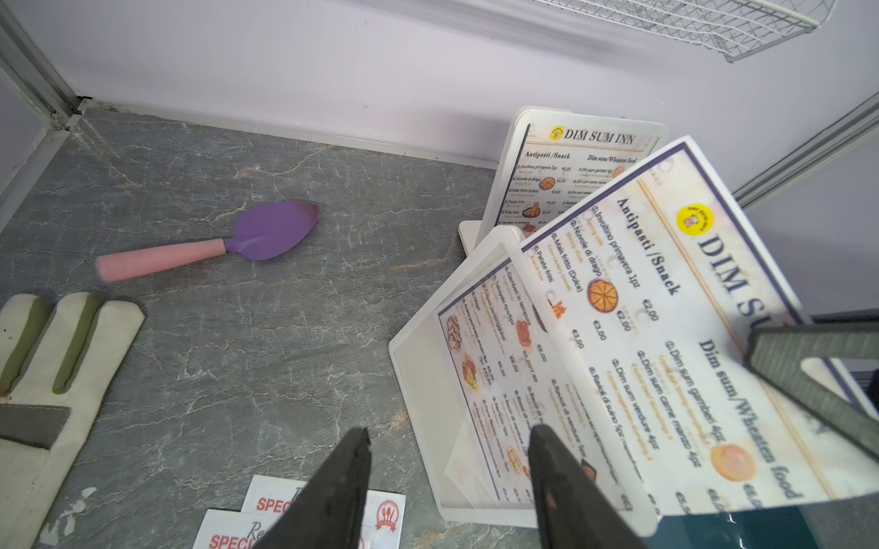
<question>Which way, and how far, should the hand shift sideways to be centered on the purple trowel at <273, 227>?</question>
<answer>left 21.1 cm</answer>
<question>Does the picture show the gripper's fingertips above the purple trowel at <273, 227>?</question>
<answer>no</answer>
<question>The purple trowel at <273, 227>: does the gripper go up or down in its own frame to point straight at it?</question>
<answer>down</answer>
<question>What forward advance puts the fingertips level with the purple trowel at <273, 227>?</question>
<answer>30.3 cm</answer>
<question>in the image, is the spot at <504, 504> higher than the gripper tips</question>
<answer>no</answer>
